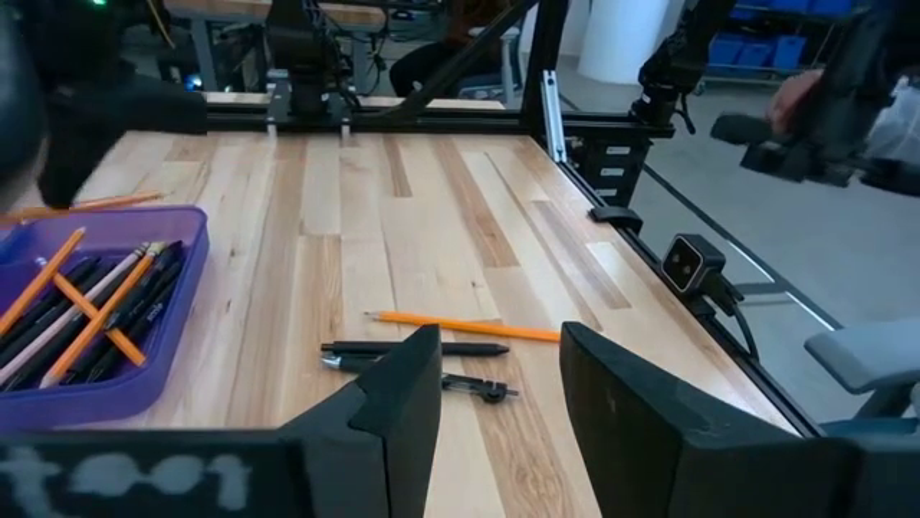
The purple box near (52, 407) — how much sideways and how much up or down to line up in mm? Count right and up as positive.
-250, -115
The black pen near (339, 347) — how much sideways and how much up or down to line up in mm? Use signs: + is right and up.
-104, -125
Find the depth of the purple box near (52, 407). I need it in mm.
269
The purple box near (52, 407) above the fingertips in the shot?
no
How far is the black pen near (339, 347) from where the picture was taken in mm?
353
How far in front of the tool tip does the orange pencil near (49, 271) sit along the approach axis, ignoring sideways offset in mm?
237
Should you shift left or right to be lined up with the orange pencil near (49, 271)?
left
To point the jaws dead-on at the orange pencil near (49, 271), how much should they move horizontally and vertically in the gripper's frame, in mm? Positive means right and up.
-333, -72
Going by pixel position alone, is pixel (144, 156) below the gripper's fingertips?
no
